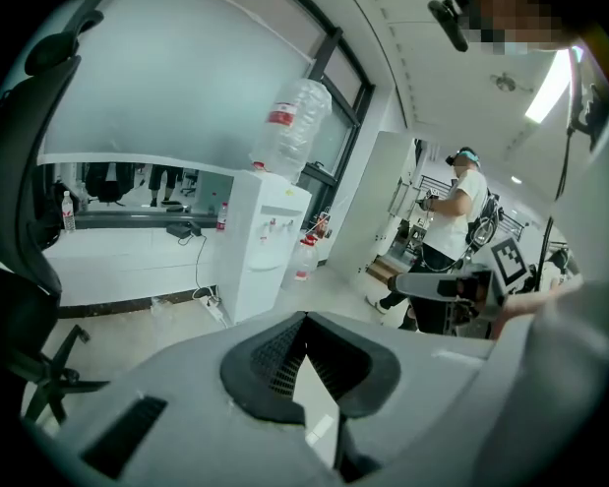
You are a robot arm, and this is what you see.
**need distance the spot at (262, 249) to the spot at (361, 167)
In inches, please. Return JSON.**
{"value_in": 62.3}

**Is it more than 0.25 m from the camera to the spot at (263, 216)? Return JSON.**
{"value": true}

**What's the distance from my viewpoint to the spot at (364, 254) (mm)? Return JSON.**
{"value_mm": 1680}

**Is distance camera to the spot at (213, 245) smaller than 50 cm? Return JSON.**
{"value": false}

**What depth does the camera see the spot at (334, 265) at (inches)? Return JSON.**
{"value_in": 75.8}

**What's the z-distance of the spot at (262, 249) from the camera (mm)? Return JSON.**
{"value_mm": 706}

